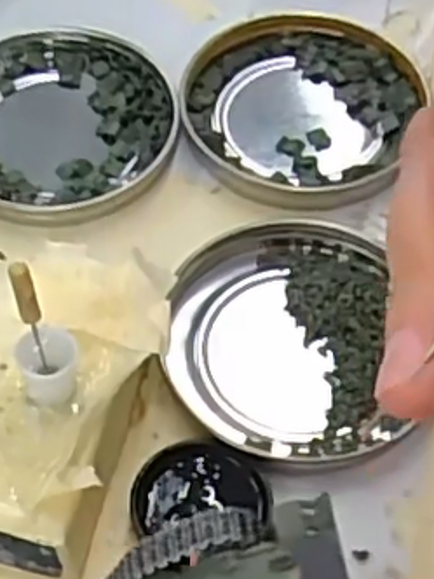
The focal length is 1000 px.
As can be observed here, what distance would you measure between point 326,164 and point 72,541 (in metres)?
0.159

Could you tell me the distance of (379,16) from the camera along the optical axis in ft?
1.240

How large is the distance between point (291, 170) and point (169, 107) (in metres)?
0.044

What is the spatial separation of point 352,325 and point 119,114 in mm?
110

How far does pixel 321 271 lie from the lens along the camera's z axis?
11.86 inches

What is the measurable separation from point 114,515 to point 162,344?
0.047 meters

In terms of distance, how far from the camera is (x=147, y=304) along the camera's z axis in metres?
0.254

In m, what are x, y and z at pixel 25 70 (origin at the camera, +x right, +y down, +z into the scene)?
(-0.066, -0.074, 0.350)

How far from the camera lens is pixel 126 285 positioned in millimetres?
258

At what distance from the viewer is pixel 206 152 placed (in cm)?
32.4

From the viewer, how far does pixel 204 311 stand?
0.960 ft

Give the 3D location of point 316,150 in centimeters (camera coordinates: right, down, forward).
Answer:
(3.2, -4.4, 33.2)

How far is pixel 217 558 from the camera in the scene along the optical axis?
5.02 inches

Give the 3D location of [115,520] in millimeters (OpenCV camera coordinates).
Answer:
(-26, 60, 253)

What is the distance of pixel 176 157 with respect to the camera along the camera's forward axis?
1.052 feet

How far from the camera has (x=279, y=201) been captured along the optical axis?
318 mm
